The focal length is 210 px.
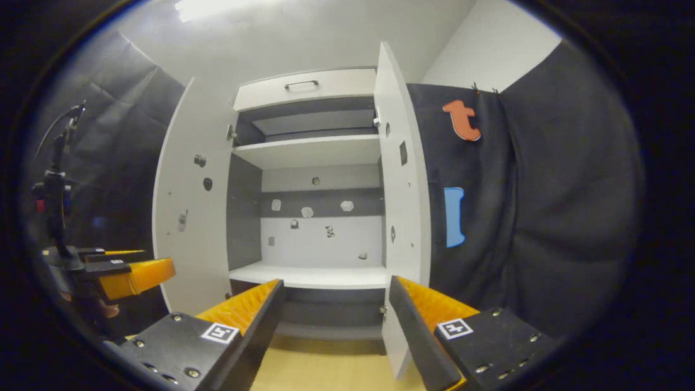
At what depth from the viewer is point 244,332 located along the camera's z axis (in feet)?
0.246

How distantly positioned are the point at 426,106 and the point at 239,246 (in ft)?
3.843

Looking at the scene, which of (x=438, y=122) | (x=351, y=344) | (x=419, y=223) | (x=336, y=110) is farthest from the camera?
(x=438, y=122)

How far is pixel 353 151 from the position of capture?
69.7 cm

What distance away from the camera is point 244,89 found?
0.612 metres

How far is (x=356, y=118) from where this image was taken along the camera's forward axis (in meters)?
0.772

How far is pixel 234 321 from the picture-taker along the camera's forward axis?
0.269 ft

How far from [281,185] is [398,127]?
0.676 meters

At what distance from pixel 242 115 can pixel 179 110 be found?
1.080ft

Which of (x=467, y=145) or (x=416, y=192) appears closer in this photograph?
(x=416, y=192)

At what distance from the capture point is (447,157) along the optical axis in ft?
2.942

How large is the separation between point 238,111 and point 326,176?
48.4 cm

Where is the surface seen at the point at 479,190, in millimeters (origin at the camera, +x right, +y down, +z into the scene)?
(660, -28, 852)

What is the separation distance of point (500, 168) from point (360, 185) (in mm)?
739

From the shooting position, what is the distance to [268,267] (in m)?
0.698

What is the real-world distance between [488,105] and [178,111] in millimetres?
1420

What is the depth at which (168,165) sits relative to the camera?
0.320 m

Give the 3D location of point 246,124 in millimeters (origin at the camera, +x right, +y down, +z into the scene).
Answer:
(-396, -320, 681)

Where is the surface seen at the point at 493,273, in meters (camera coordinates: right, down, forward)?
(0.761, 0.446, 0.767)

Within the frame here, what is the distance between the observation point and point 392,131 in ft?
1.290

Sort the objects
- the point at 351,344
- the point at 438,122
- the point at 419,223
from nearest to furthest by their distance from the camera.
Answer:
1. the point at 419,223
2. the point at 351,344
3. the point at 438,122

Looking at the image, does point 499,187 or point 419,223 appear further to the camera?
point 499,187

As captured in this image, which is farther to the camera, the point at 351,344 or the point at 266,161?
the point at 266,161
